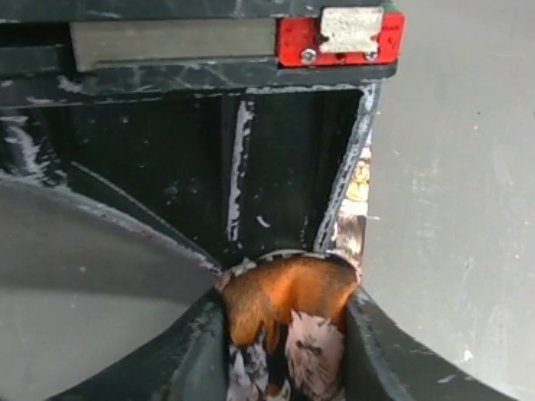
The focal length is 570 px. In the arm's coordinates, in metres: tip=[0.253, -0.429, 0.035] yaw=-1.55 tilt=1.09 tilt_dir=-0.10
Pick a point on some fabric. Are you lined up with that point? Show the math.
Fabric: at (287, 297)
Going straight down, the gripper lands at: (270, 303)
Offset right in the image ≈ -0.002 m
Offset up in the image ≈ -0.001 m
Image right, in the arm's axes = (cos(yaw), sin(yaw)) = (cos(-1.55), sin(-1.55)) = (0.021, -1.000)
Image up, in the arm's axes = (-sin(yaw), cos(yaw)) = (1.000, 0.021)
Move = offset right * image right + offset up * image up = -0.002 * (0.021, -1.000) + (-0.001) * (1.000, 0.021) = (-0.001, 0.002) m
Goal = tip + move = (0.253, -0.429) + (-0.001, 0.002) = (0.252, -0.427) m
Length of the move = sqrt((-0.001)^2 + 0.002^2) = 0.002 m
Lined up (within 0.02 m)? 0.002 < 0.02, so yes
